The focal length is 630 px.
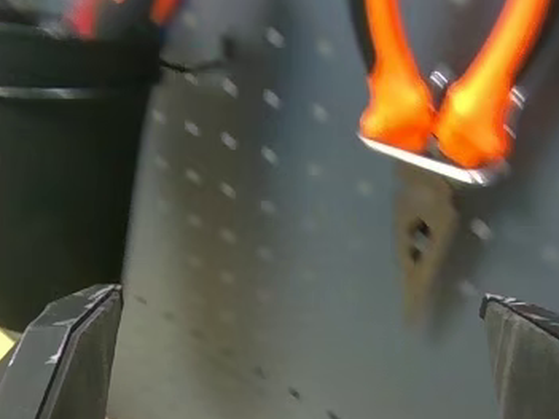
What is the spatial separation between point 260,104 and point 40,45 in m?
0.100

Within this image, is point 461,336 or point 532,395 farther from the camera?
point 461,336

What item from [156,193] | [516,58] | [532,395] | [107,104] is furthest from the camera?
[156,193]

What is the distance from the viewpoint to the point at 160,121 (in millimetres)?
329

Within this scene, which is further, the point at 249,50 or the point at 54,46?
the point at 249,50

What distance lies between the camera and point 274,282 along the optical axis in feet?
1.009

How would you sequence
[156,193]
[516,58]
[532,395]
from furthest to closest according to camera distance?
1. [156,193]
2. [516,58]
3. [532,395]

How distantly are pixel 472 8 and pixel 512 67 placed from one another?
0.038 metres

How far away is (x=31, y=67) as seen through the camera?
0.210 m

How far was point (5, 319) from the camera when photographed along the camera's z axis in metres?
0.256

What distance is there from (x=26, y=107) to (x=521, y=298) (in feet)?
0.606

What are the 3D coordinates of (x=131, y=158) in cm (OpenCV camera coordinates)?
(-5.8, -2.0, 24.7)

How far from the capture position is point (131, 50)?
0.224 meters

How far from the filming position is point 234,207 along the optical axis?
0.311 metres

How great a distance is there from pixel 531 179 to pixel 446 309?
6.2cm

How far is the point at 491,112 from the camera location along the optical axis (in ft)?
0.616

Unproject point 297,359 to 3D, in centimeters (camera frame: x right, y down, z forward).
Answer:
(0.9, 7.5, 31.4)

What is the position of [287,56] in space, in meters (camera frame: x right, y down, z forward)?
(0.003, -0.061, 0.263)

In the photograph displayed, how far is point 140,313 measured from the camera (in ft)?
1.311

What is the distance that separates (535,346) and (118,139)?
0.571ft

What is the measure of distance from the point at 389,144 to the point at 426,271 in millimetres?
52

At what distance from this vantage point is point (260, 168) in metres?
0.291

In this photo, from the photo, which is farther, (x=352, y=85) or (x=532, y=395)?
(x=352, y=85)
